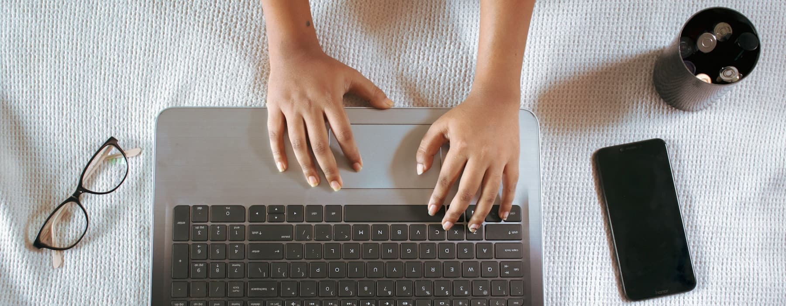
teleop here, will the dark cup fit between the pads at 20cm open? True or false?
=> True
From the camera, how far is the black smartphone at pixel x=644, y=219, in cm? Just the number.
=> 54.7
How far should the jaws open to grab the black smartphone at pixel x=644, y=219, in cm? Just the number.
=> 6.8
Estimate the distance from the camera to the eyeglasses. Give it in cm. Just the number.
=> 56.3
